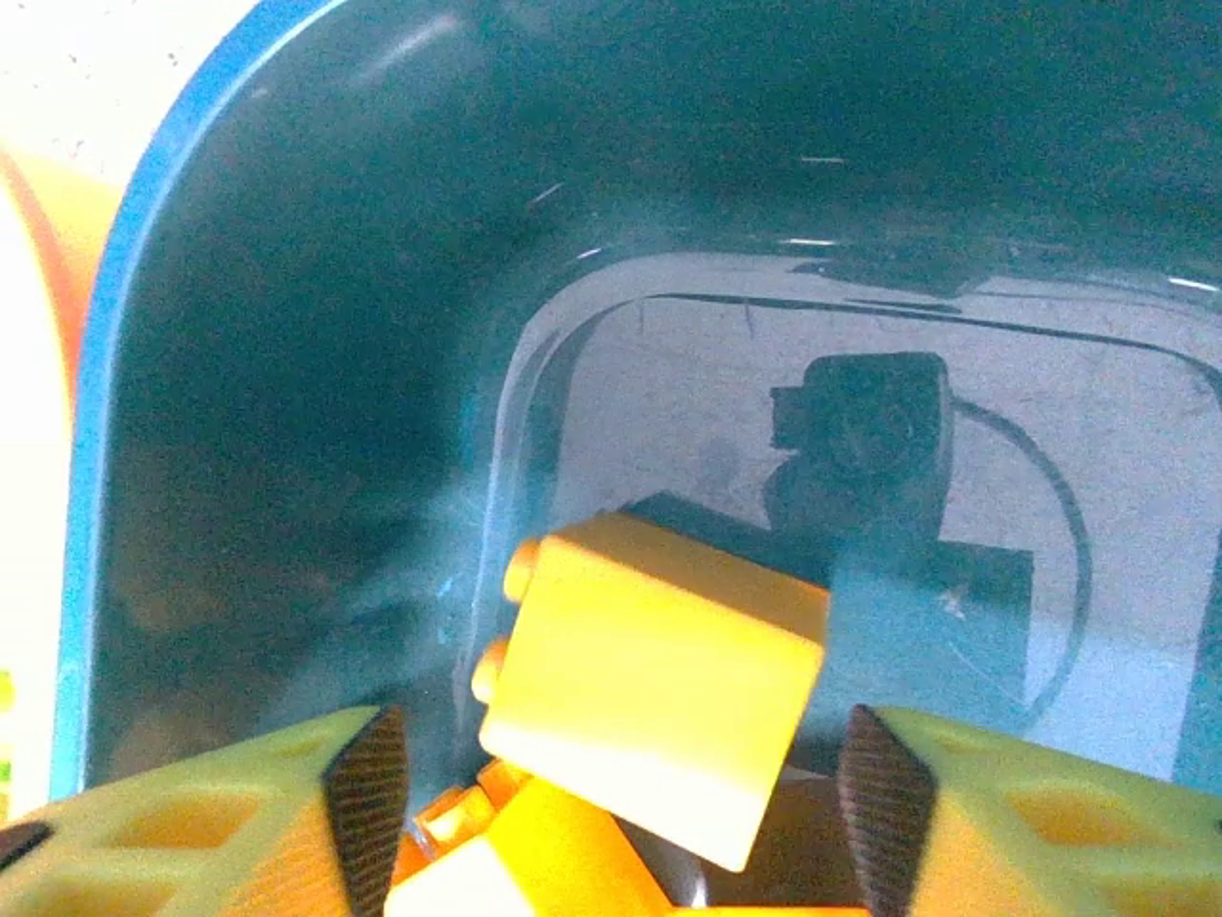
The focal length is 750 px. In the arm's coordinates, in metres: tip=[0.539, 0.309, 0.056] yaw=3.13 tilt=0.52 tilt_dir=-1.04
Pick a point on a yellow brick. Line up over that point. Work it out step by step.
Yellow brick: pixel (650, 688)
Where the gripper would land: (631, 735)
Error right in the picture ≈ 0.003 m
Error up in the picture ≈ 0.006 m
Picture right, in the arm's axes = (cos(yaw), sin(yaw)) = (cos(3.13), sin(3.13)) = (-1.000, 0.012)
Picture up, in the arm's axes = (-sin(yaw), cos(yaw)) = (-0.012, -1.000)
Move = error right * picture right + error up * picture up = 0.003 * (-1.000, 0.012) + 0.006 * (-0.012, -1.000) = (-0.003, -0.006) m
Target = tip + move = (0.539, 0.309) + (-0.003, -0.006) = (0.536, 0.303) m
Distance to move = sqrt((-0.003)^2 + (-0.006)^2) = 0.007 m
Lined up before moving (within 0.02 m)? 0.007 < 0.02, so yes
